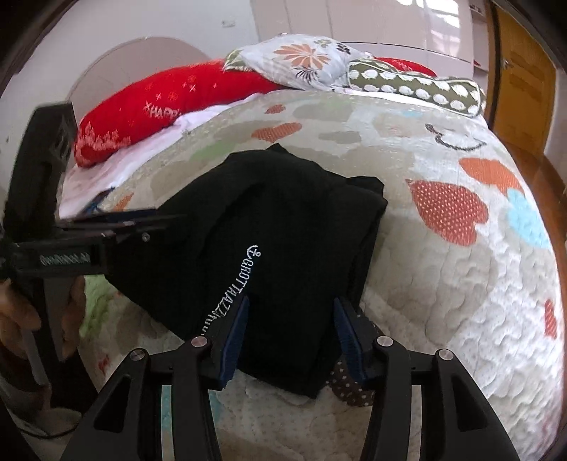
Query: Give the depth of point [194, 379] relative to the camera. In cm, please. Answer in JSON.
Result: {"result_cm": 5.5}
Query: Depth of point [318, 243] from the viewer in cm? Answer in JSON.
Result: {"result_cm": 13.4}
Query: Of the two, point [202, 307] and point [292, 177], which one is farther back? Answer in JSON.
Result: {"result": "point [292, 177]"}
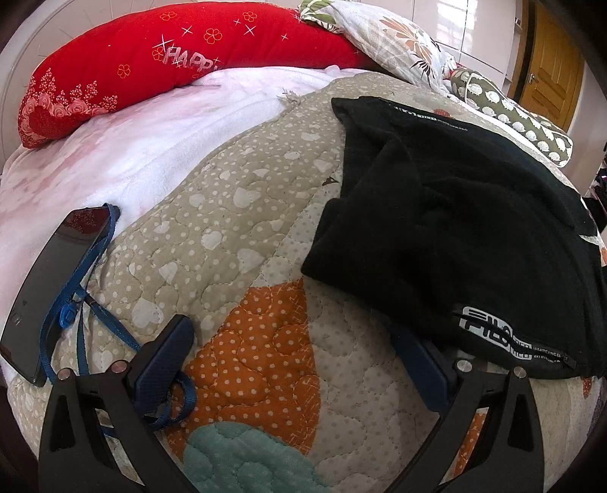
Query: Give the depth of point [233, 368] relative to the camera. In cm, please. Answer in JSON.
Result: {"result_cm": 8.8}
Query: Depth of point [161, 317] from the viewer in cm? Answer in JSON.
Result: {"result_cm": 10.1}
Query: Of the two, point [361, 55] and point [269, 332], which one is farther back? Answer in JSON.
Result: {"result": "point [361, 55]"}
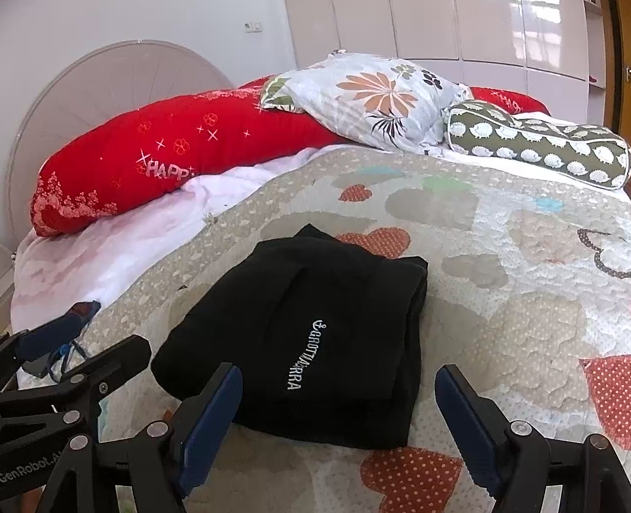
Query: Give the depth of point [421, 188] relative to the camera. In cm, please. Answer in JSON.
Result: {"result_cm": 41.9}
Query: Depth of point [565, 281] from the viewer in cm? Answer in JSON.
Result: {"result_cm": 22.9}
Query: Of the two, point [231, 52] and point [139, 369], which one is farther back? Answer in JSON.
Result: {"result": "point [231, 52]"}
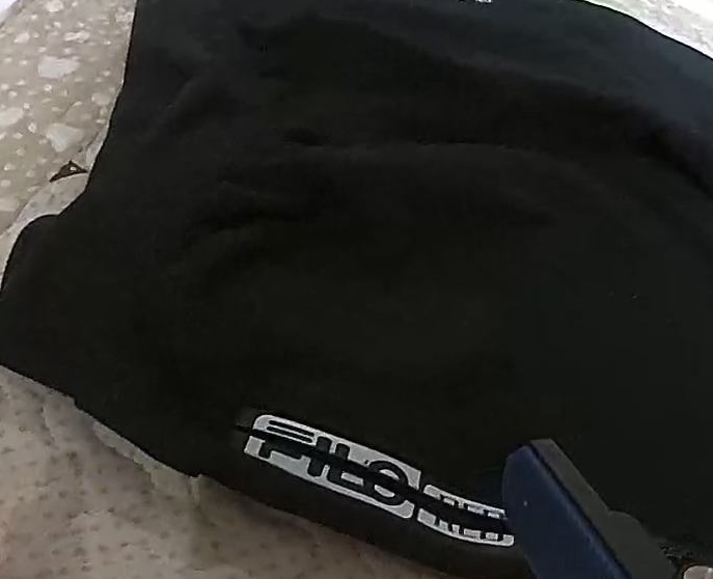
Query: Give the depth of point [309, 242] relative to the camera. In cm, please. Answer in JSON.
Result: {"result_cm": 19.3}
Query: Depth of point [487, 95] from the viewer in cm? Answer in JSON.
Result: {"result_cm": 26.7}
